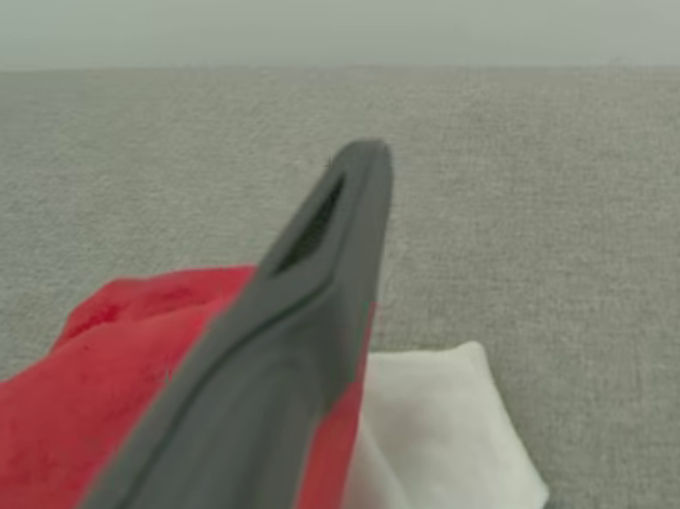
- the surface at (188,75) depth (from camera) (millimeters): 514
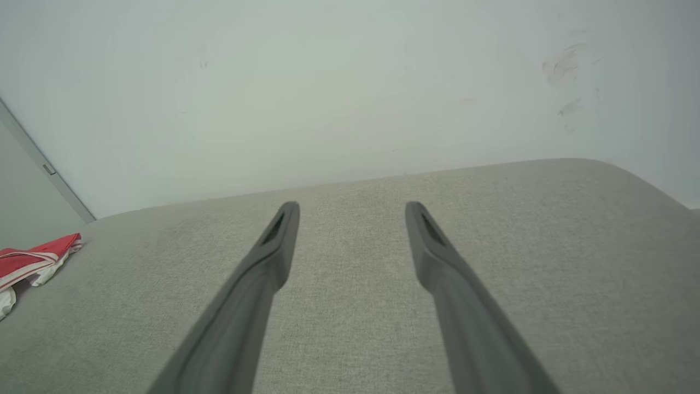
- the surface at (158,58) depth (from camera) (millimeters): 590
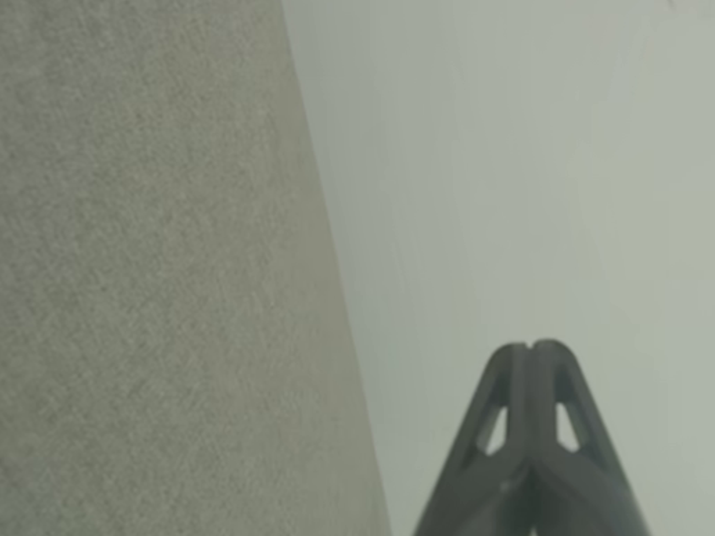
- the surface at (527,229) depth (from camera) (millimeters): 645
